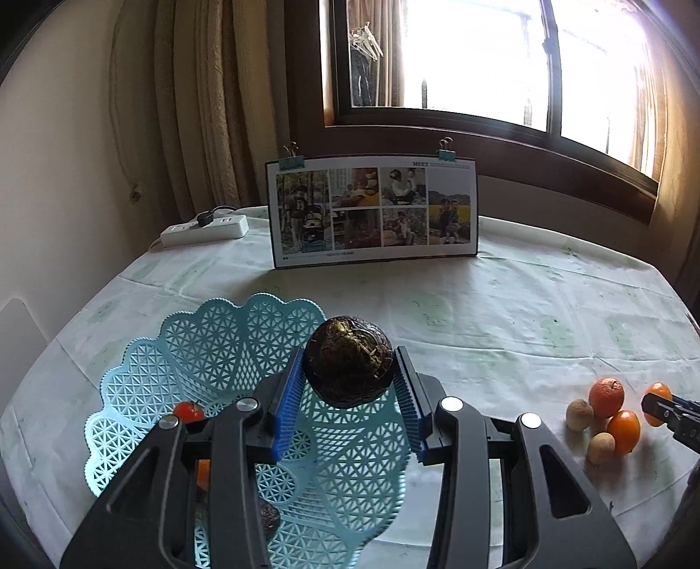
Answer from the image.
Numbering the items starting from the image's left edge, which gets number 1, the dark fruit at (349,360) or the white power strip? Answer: The white power strip.
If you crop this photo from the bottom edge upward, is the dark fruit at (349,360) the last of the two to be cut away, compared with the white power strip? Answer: No.
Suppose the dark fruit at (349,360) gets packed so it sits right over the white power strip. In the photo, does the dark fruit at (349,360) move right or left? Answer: Left.
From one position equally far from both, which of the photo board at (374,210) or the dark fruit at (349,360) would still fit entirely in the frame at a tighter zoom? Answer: The dark fruit.
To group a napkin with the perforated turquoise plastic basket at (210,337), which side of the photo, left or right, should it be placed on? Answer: Left.
